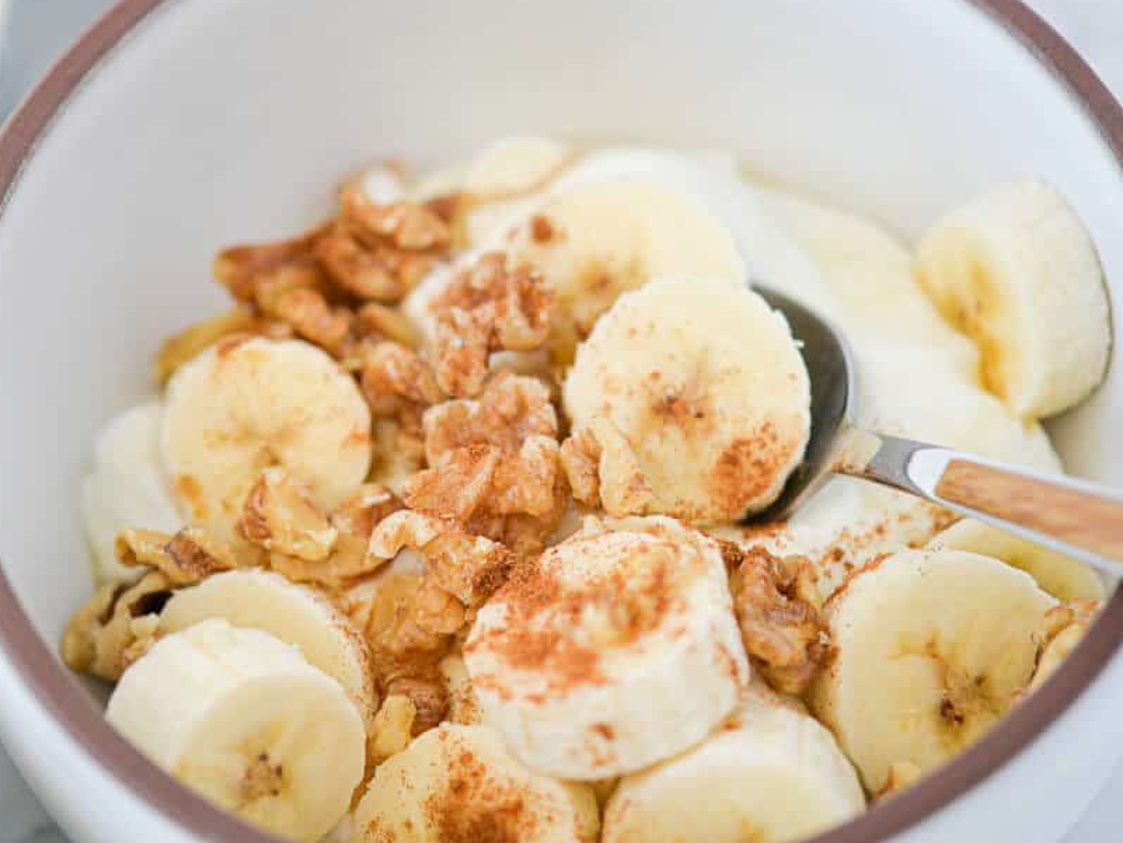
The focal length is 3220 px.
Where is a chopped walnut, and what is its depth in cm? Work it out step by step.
Pixel: (778, 619)
Edge pixels: (760, 547), (802, 693)
Apparent size = √((802 − 760)² + (693 − 547)²) = 152 px
Real size ≈ 1.6 cm
Depth = focal length × real size / apparent size = 3220 × 1.6 / 152 = 33.9 cm
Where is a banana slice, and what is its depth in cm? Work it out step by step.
Pixel: (609, 652)
Edge pixels: (481, 713), (729, 595)
Apparent size = √((729 − 481)² + (713 − 595)²) = 275 px
Real size ≈ 2.8 cm
Depth = focal length × real size / apparent size = 3220 × 2.8 / 275 = 32.8 cm
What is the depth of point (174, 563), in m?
0.356
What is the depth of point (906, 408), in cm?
36.1
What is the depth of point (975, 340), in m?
0.369
